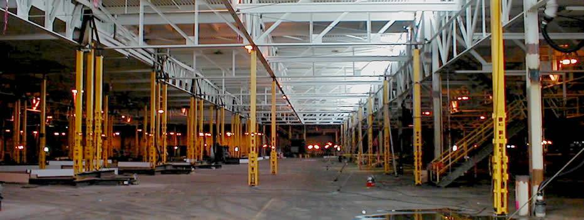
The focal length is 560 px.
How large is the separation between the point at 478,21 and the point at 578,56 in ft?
15.7

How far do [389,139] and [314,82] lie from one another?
6077mm

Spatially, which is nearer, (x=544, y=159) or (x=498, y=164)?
(x=498, y=164)

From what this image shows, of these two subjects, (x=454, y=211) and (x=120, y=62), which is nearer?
(x=454, y=211)

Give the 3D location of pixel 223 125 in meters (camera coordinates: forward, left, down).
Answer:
(52.06, 6.45, 1.44)

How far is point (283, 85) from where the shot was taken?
36094 millimetres

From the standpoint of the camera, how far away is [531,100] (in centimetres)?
1250

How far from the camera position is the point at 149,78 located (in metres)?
35.9

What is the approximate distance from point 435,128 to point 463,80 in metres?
4.74

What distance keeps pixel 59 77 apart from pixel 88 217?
23908 millimetres

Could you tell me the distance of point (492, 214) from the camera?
12969mm

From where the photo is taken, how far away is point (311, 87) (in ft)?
152

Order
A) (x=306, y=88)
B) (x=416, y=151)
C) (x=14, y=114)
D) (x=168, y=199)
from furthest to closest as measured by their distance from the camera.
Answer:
(x=306, y=88), (x=14, y=114), (x=416, y=151), (x=168, y=199)

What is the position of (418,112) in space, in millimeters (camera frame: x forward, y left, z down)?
(22781, -5191, 90)

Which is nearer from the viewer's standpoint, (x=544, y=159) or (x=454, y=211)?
(x=454, y=211)

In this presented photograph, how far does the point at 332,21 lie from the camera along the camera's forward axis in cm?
2531

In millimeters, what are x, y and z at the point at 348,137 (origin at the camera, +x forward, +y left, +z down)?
(63156, -6392, 3178)

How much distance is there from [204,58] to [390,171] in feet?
44.7

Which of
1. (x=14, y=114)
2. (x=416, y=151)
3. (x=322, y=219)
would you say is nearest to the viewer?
(x=322, y=219)

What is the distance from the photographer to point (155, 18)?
24.5m

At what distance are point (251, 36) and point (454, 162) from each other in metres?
9.05

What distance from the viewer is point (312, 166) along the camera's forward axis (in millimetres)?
43844

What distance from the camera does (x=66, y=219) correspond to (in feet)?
40.8
